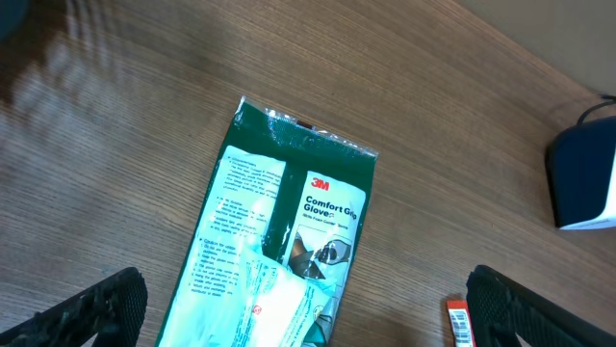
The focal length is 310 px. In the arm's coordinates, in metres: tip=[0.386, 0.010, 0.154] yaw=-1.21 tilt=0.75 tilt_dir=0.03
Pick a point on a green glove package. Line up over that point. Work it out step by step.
Green glove package: pixel (270, 255)
Going straight down, the gripper lands at: (251, 265)
Gap right in the image ≈ 0.015 m
Gap up in the image ≈ 0.007 m
Image right, in the arm's axes = (cos(yaw), sin(yaw)) = (cos(-1.21), sin(-1.21)) = (0.353, -0.936)
Image up, in the arm's axes = (-sin(yaw), cos(yaw)) = (0.936, 0.353)
Move = gap right × image right + gap up × image up = 0.015 × (0.353, -0.936) + 0.007 × (0.936, 0.353) = (0.012, -0.012) m
Target = tip + move = (0.386, 0.010) + (0.012, -0.012) = (0.398, -0.002) m
Distance to move = √(0.012² + (-0.012)²) = 0.017 m
Lined up before the move (within 0.02 m)? 0.017 < 0.02, so yes
